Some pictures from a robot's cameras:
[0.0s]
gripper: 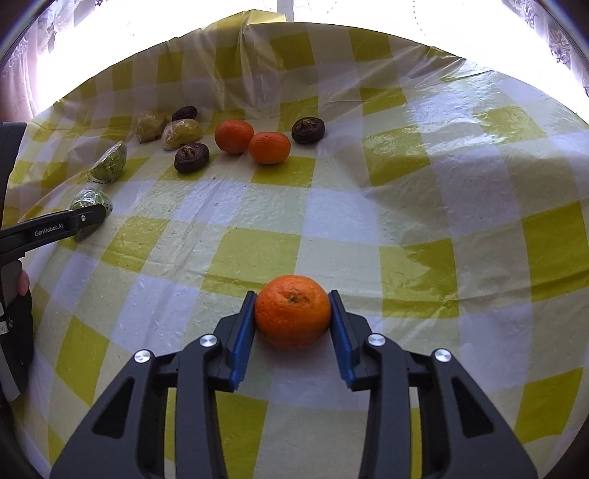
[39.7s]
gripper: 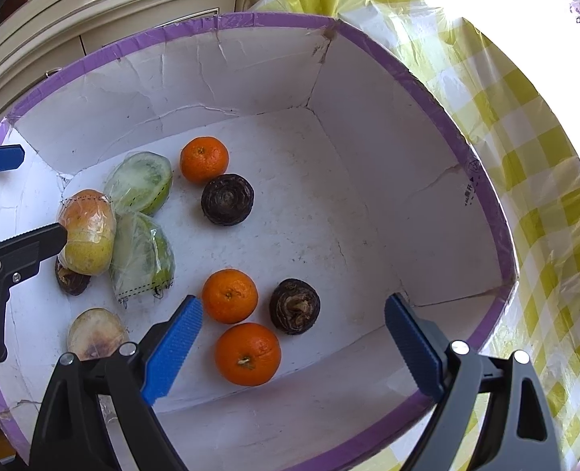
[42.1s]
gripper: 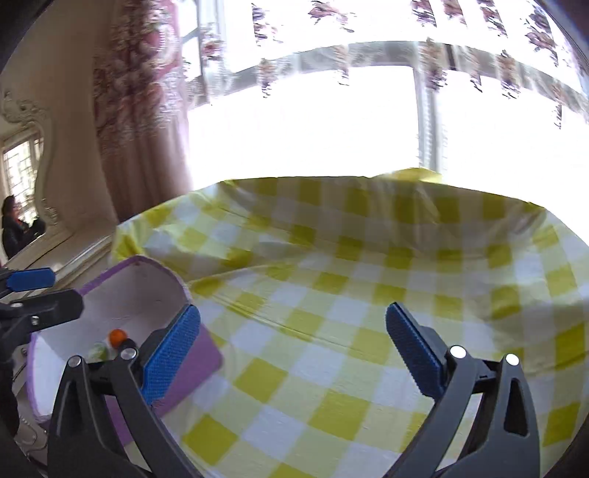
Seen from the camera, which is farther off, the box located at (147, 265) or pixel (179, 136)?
pixel (179, 136)
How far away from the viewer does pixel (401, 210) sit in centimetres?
approximately 44.0 cm
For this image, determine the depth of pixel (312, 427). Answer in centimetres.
approximately 19.4 cm
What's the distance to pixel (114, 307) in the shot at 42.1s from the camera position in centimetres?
approximately 34.3 cm
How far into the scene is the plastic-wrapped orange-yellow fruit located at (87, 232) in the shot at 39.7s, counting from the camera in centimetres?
approximately 12.2 cm
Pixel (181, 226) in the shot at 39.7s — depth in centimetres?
approximately 19.1 cm
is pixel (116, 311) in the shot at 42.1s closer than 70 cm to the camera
yes
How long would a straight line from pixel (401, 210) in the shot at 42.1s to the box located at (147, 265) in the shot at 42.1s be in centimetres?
approximately 51.9 cm
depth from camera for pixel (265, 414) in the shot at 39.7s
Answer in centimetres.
approximately 11.4 cm
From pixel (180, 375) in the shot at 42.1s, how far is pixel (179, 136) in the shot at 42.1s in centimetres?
approximately 55.7 cm
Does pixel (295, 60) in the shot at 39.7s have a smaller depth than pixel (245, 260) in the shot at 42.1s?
yes
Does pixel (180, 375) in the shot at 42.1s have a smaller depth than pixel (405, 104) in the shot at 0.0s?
no
